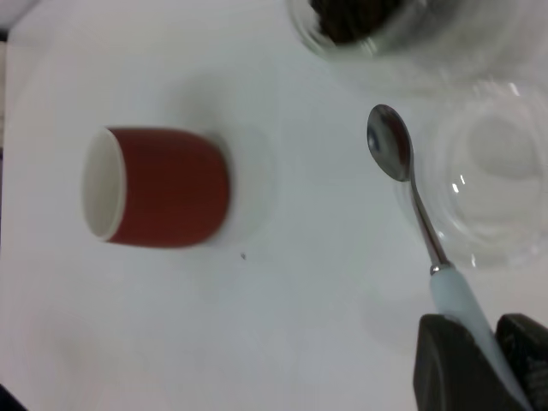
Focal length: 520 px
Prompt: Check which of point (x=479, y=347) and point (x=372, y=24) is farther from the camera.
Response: Point (x=372, y=24)

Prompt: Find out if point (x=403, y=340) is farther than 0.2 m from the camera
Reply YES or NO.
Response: YES

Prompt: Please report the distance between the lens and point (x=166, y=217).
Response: 0.369 m

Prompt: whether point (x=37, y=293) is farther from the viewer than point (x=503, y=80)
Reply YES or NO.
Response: YES

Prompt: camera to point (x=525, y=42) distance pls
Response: 0.235 m

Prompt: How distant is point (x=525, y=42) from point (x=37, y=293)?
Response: 0.711 m

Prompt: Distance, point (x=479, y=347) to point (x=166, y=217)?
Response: 0.287 m

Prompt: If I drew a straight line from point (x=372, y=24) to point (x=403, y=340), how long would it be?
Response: 0.167 m

